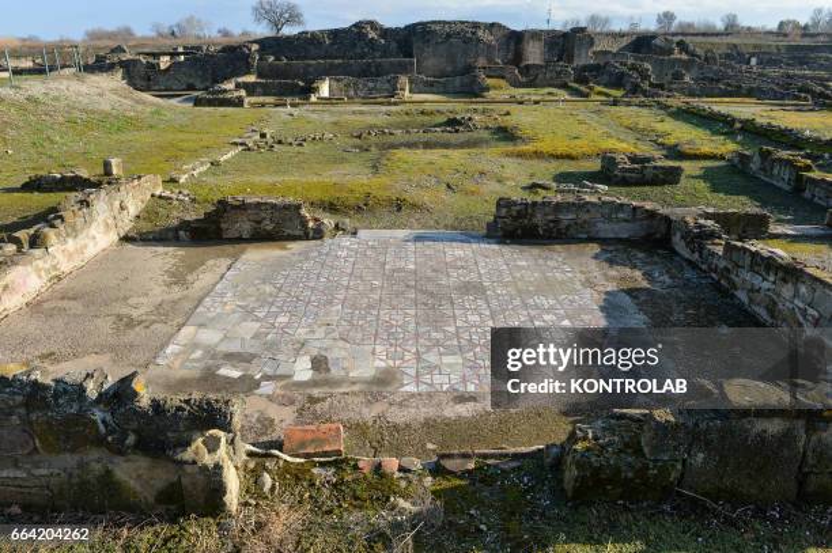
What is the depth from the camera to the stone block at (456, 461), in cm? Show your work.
Opposite edges: (437, 462), (476, 461)
Real size parallel to the image plane ≈ 35.4 cm
Size in the image = sqrt((476 - 437)^2 + (462 - 461)^2) = 39 px
Focal length ≈ 600 px
Depth = focal length * real size / size in the image = 600 * 35.4 / 39 = 544.6 cm
